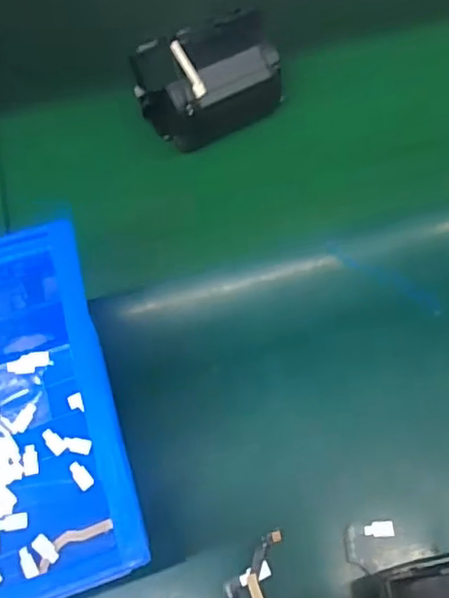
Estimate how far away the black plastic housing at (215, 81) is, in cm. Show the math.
Edge pixels: (140, 109), (279, 54)
Actual size ≈ 7.8 cm
Size in pixels = √((279 - 140)² + (109 - 54)²) = 149 px
Focal length ≈ 600 px
Depth = focal length × actual size / size in pixels = 600 × 7.8 / 149 = 31.4 cm
